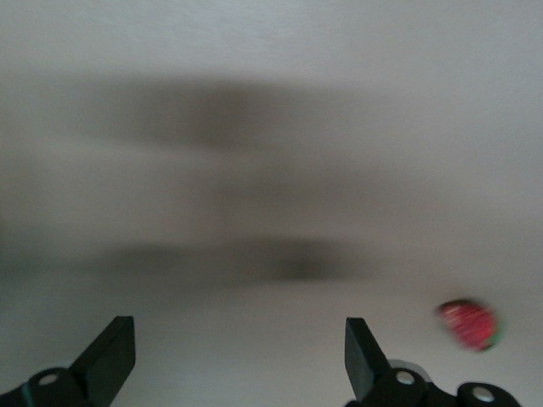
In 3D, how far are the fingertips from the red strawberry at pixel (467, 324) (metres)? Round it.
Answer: 0.17 m
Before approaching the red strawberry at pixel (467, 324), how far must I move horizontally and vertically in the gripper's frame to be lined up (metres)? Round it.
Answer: right 0.15 m, then down 0.04 m
